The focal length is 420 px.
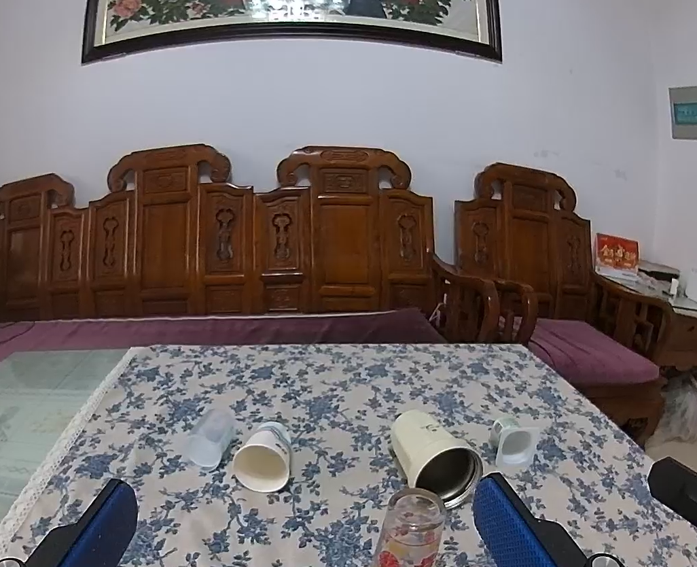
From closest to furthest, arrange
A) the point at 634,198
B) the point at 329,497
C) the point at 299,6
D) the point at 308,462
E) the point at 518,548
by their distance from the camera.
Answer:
the point at 518,548, the point at 329,497, the point at 308,462, the point at 299,6, the point at 634,198

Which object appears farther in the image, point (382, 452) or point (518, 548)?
point (382, 452)

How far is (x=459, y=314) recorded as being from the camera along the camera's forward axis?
1.32 meters

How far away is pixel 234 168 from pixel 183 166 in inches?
8.22

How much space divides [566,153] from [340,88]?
1067 mm

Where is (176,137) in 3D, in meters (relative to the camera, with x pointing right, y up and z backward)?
(-0.683, 0.629, -1.554)

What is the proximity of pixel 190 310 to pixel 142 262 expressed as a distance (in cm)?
28.7

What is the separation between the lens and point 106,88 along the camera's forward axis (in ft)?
4.80

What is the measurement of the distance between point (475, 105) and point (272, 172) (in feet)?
3.02

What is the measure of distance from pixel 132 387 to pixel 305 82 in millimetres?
1365

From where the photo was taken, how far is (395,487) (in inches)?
19.39

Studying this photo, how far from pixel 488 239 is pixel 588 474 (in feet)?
4.26

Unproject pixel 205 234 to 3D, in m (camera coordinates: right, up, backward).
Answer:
(-0.551, 0.203, -1.567)

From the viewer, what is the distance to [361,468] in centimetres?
52.8

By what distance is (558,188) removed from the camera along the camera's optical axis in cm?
172.1

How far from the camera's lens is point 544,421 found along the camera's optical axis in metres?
0.67

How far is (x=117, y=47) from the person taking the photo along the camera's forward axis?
1418mm

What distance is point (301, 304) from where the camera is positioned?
1592mm

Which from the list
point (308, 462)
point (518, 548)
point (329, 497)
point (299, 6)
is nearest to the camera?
point (518, 548)

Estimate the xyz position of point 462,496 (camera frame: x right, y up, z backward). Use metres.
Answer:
(0.148, -0.257, -0.457)

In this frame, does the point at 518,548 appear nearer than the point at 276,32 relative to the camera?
Yes

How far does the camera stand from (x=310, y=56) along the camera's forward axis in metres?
1.56

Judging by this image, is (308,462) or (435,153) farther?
(435,153)
